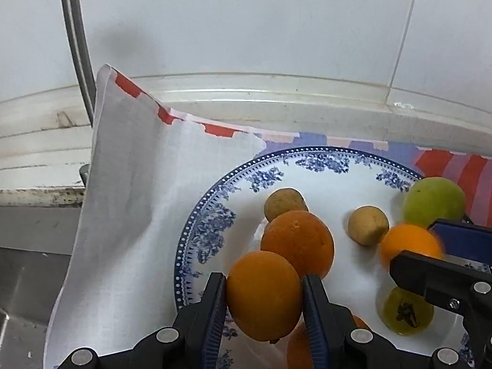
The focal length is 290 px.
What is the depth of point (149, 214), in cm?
18.9
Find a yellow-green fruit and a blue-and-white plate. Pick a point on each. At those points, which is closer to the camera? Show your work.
Yellow-green fruit: pixel (368, 222), depth ≈ 17.4 cm
Blue-and-white plate: pixel (337, 181), depth ≈ 22.2 cm
Compare the depths: 17.4 < 22.2
Closer to the camera: yellow-green fruit
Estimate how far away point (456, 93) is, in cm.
23.5
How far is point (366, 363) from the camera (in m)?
0.065
